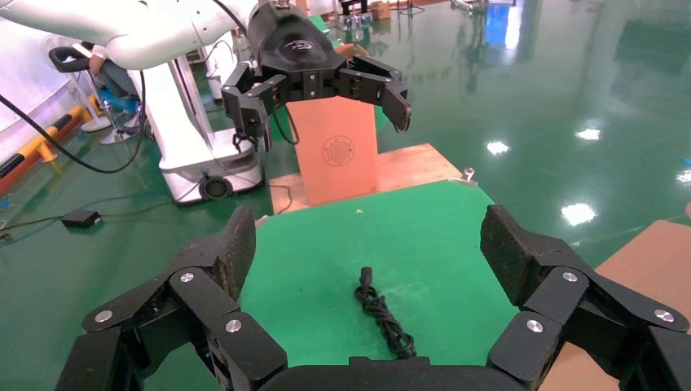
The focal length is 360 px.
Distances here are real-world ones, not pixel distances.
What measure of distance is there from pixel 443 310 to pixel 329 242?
288 mm

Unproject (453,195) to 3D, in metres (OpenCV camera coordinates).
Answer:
(0.266, -0.011, 0.897)

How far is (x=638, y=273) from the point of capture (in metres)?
0.507

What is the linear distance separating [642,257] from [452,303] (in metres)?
0.288

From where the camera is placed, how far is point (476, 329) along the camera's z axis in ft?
1.920

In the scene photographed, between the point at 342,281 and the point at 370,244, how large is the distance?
117mm

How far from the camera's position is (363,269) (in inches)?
27.03

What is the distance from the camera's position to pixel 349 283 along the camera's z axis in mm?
688

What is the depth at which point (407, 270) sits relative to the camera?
702 mm

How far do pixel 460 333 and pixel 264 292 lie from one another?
0.363m

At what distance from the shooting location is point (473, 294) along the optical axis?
2.110ft

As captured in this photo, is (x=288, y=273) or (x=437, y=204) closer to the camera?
(x=288, y=273)

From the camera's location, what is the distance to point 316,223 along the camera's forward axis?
0.852 meters

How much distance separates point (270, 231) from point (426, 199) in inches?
15.38

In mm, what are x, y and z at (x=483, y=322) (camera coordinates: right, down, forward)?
(228, 208, 594)

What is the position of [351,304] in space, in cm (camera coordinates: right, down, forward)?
(0.7, 19.1, 64.9)

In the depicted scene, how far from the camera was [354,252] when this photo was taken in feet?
2.502

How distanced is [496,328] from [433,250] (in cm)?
20.4

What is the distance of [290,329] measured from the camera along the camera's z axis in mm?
610
